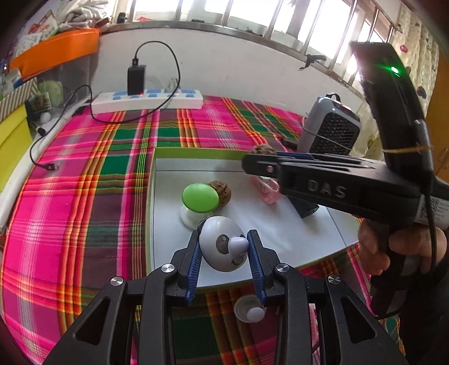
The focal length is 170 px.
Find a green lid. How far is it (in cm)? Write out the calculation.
Pixel: (200, 198)
Opposite edges: (181, 198), (218, 198)
Size in pixels = 218 - 181 = 37 px
True size ≈ 3.2 cm
Depth = focal length × true size / size in pixels = 170 × 3.2 / 37 = 14.7 cm
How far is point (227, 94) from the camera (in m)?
0.48
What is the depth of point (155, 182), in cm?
18.5
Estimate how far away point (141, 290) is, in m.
0.06
